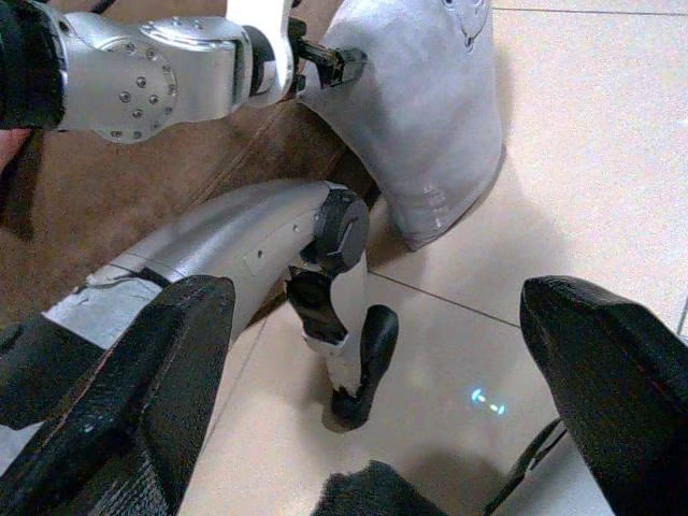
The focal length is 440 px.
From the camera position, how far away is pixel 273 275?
14.10 inches

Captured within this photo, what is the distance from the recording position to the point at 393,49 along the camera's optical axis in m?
0.408

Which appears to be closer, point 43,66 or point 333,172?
point 43,66

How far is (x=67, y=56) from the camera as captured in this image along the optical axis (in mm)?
198

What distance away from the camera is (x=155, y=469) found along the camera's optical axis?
64 mm

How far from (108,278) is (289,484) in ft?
1.724

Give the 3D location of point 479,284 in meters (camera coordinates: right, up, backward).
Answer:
(0.207, -0.041, -0.658)

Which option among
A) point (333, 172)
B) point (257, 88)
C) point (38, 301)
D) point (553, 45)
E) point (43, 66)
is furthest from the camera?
point (553, 45)

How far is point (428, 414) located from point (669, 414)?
60.9cm

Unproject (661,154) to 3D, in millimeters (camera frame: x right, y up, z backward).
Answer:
(456, 148, -620)

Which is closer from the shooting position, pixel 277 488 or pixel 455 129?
pixel 455 129

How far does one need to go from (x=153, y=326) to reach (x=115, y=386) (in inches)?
0.52

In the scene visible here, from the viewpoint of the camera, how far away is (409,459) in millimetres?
619

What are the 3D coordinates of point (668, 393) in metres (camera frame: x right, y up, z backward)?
(0.045, -0.019, -0.061)

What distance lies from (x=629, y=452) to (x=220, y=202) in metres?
0.321

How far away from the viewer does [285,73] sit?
0.307m

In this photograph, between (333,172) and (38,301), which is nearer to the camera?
(38,301)

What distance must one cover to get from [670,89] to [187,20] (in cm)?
70.7

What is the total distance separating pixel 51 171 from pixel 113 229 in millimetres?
109

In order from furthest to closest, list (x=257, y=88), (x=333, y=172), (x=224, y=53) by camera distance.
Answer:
(x=333, y=172)
(x=257, y=88)
(x=224, y=53)

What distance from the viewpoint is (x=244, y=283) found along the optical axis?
12.57 inches

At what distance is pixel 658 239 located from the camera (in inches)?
23.08

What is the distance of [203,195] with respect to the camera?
435 mm
